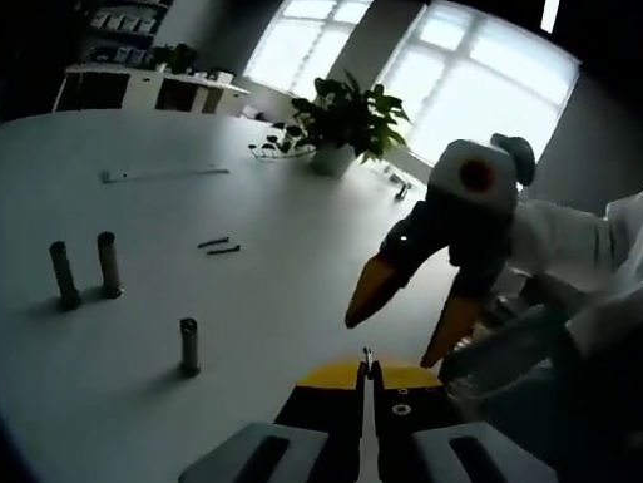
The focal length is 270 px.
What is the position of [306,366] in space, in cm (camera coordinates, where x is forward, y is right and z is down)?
(25.1, -1.9, 12.7)

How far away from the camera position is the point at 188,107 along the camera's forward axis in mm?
3006

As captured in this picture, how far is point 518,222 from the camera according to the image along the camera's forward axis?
21.8cm

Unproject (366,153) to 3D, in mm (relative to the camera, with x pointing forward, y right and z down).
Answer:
(905, 155, -314)

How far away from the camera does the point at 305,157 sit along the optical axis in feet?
3.203

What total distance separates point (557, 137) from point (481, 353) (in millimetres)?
2431

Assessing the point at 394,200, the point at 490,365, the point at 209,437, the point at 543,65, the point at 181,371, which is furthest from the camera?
the point at 543,65

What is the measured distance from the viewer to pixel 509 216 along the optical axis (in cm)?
16.6

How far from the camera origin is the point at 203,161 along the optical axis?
57.4 cm

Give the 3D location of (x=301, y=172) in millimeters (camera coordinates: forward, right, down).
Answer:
(793, -64, -209)

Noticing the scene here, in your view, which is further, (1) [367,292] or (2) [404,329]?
(2) [404,329]

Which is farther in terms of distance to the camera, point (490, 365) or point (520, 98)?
point (520, 98)

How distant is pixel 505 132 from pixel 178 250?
2.542 metres

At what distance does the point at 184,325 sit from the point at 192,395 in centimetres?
6.8

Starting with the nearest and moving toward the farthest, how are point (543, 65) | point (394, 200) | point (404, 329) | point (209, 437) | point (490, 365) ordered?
point (209, 437), point (490, 365), point (404, 329), point (394, 200), point (543, 65)

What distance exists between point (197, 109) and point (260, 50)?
1404mm

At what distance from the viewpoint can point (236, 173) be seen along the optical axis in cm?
58.7

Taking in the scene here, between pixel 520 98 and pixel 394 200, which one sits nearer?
pixel 394 200

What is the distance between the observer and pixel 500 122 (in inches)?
71.52

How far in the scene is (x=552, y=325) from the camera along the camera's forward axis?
8.49 inches

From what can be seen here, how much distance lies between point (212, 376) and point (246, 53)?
4647 millimetres

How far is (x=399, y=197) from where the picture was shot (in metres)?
1.030

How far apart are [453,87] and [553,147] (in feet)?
3.616
